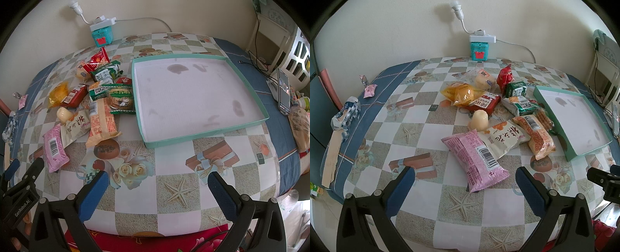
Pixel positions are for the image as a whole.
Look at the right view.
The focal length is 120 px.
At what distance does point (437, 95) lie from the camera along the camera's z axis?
31.7cm

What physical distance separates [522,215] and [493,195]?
6.0 cm

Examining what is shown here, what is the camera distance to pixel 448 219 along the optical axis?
0.141m

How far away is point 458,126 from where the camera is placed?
0.249 meters

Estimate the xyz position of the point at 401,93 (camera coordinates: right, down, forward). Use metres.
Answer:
(-0.210, -0.130, 0.340)

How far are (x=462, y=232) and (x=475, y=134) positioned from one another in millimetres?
157

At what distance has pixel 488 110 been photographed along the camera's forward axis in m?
0.244

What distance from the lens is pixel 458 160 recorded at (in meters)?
0.184

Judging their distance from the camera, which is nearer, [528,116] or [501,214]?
[501,214]

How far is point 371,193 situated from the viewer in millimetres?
159

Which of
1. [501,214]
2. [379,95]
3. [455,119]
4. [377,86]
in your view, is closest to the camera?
[501,214]

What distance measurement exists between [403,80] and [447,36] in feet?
1.013

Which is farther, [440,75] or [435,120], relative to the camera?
[440,75]

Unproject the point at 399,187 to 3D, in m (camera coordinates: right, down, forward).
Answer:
(-0.049, 0.041, 0.073)

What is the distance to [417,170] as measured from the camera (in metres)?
0.192

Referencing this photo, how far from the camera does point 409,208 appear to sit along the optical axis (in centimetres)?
14.9

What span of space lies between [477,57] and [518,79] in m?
0.223
